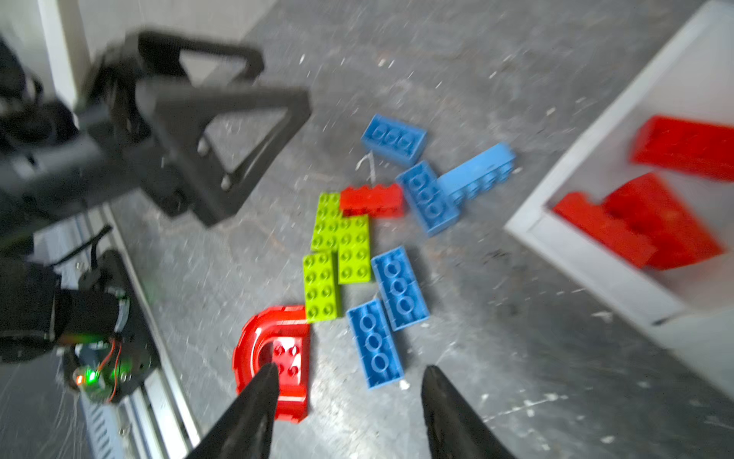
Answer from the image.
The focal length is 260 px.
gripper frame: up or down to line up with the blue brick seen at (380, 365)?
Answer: down
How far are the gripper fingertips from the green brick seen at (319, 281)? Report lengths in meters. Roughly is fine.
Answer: roughly 0.17 m
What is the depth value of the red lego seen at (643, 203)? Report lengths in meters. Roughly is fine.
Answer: roughly 0.19 m
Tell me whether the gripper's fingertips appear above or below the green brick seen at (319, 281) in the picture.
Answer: below
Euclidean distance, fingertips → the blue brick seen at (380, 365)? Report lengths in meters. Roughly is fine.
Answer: roughly 0.15 m
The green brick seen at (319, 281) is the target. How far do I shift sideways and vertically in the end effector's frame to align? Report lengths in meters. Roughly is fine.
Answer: left 0.03 m, then down 0.07 m
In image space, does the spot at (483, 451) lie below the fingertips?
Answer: yes
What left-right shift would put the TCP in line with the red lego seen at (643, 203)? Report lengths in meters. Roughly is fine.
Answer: right 0.21 m
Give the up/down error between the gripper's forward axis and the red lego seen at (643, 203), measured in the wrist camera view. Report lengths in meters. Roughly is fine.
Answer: up 0.02 m
